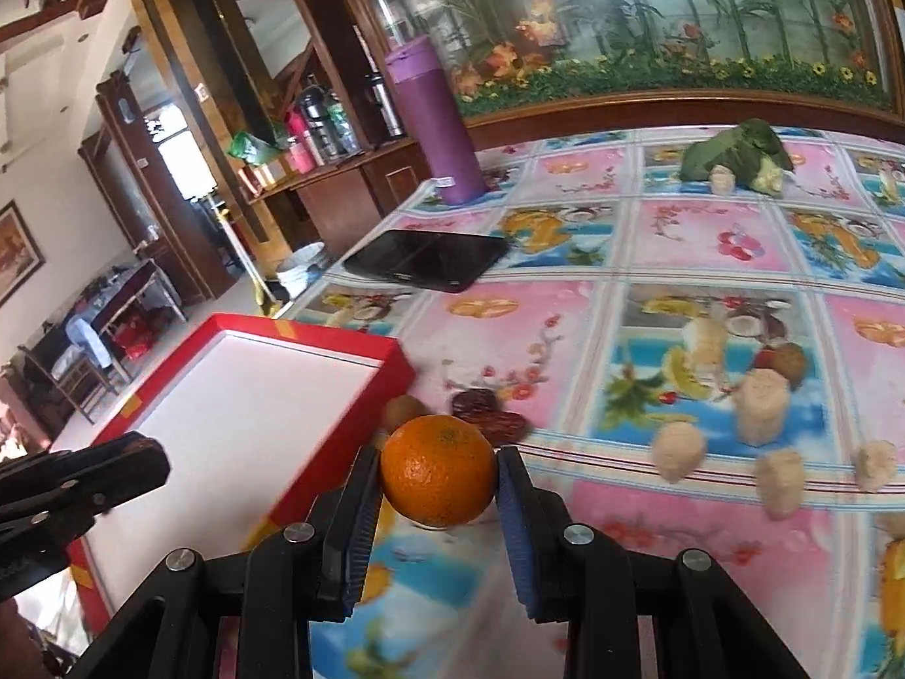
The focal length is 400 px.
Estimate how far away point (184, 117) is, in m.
1.694
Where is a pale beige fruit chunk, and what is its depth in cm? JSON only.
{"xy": [678, 446], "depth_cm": 13.8}
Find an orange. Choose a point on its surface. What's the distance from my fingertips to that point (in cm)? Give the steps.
Where the fingertips would meet: pixel (437, 464), depth: about 12.9 cm
Orange: pixel (435, 464), depth: about 10.5 cm
Forward = object depth - fingertip depth = 10.5 - 12.9 = -2.4 cm
Right of the fingertips: about -0.1 cm
Down from the fingertips: about -0.7 cm
Straight-line distance = sqrt(forward^2 + right^2 + down^2) = sqrt((-2.4)^2 + (-0.1)^2 + (-0.7)^2) = 2.5 cm
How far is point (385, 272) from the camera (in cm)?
36.5
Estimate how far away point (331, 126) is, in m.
1.573
